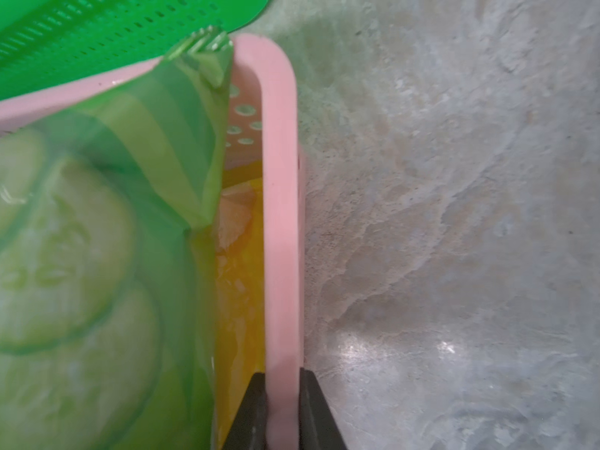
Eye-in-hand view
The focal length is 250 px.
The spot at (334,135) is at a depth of 16 cm.
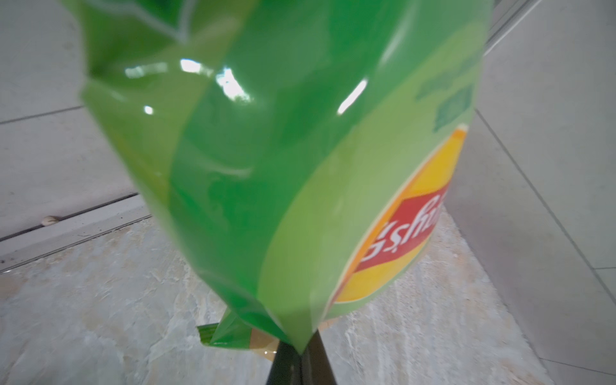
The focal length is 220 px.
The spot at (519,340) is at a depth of 20 cm.
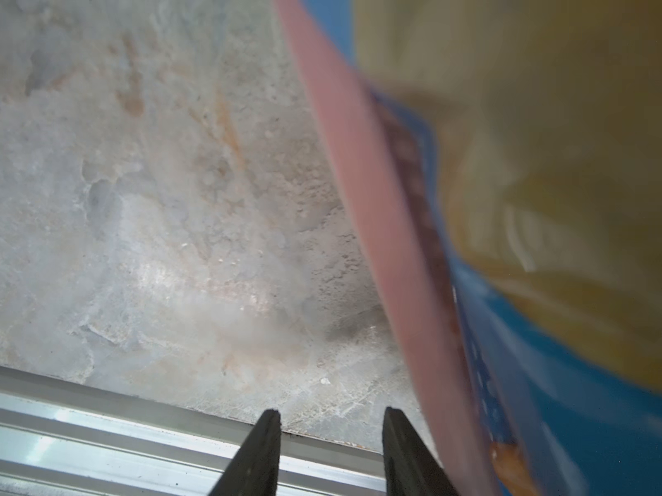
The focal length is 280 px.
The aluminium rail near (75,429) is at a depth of 15 cm.
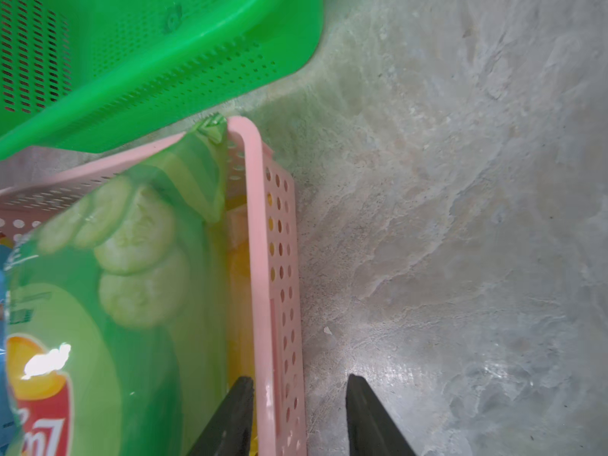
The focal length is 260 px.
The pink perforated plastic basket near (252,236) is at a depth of 13 cm.
